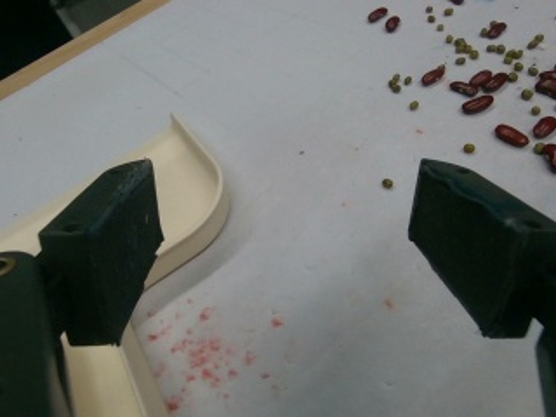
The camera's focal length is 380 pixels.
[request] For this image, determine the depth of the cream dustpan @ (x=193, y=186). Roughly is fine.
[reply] 209 mm
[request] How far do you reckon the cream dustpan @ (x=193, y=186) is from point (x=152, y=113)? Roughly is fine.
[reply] 90 mm
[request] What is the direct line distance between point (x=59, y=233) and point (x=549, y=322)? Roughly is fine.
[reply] 95 mm
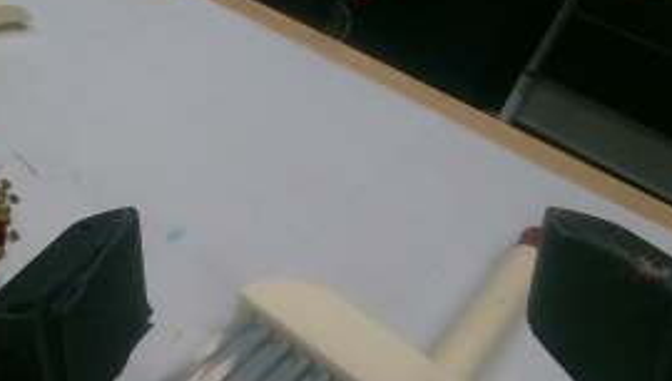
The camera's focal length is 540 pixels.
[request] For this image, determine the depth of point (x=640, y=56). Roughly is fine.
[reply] 1478 mm
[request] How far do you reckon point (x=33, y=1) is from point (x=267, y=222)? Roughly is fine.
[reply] 289 mm
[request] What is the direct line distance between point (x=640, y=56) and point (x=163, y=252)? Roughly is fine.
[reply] 1554 mm
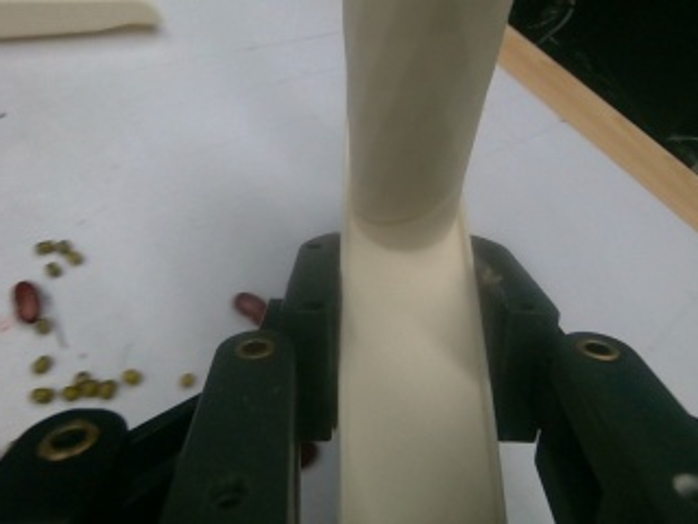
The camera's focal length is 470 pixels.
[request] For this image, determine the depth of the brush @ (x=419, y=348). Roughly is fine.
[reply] 86 mm
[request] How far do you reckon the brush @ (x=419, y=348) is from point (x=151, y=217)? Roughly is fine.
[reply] 131 mm
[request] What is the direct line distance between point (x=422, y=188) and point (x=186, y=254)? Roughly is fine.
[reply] 107 mm
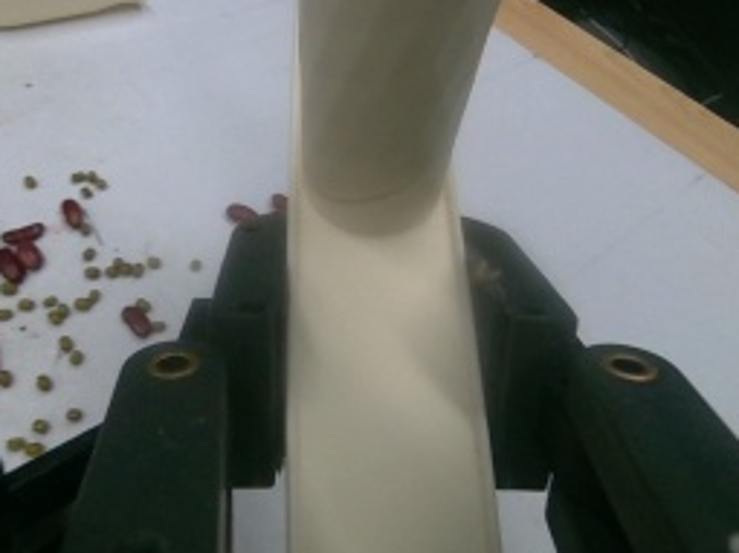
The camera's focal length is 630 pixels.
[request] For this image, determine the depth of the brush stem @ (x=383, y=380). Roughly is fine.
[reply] 85 mm
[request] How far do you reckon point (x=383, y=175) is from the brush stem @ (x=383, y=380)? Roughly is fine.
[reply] 32 mm
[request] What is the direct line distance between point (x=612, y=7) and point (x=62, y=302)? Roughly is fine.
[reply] 1915 mm
